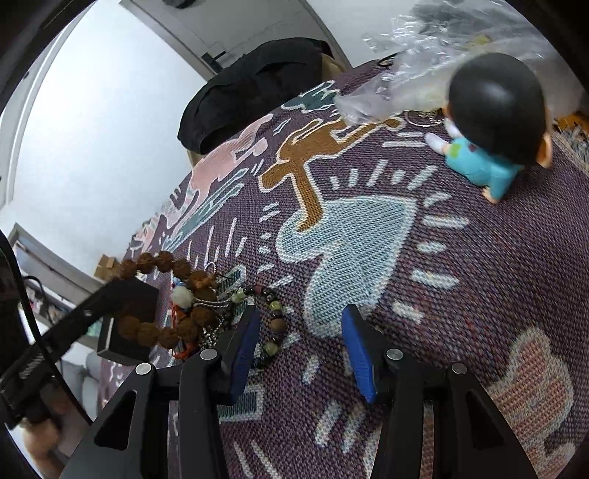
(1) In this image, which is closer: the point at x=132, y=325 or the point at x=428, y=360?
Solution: the point at x=428, y=360
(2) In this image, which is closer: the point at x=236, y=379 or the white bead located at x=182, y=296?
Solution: the point at x=236, y=379
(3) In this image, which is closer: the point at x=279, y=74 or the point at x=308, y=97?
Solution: the point at x=308, y=97
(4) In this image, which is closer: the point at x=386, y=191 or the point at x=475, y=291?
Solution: the point at x=475, y=291
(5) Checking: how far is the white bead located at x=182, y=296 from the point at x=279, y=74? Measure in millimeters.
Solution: about 558 millimeters
